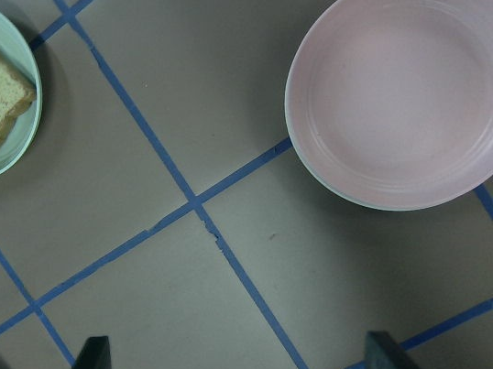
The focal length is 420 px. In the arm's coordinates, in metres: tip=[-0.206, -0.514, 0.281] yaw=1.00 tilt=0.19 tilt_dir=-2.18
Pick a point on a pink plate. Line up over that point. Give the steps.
Pink plate: pixel (389, 85)
Spot straight below the gripper: (269, 217)
Gap right in the image: about 0.111 m
Gap up in the image: about 0.127 m
Image right, in the arm's axes = (cos(yaw), sin(yaw)) = (cos(1.00), sin(1.00)) = (0.540, 0.841)
Image up, in the arm's axes = (-sin(yaw), cos(yaw)) = (-0.841, 0.540)
Move = gap right * image right + gap up * image up = 0.111 * (0.540, 0.841) + 0.127 * (-0.841, 0.540) = (-0.047, 0.162) m
New position = tip + move = (-0.206, -0.514) + (-0.047, 0.162) = (-0.253, -0.352) m
Distance to move = sqrt((-0.047)^2 + 0.162^2) = 0.169 m
Lined up before moving (within 0.02 m)? 0.169 >= 0.02, so no
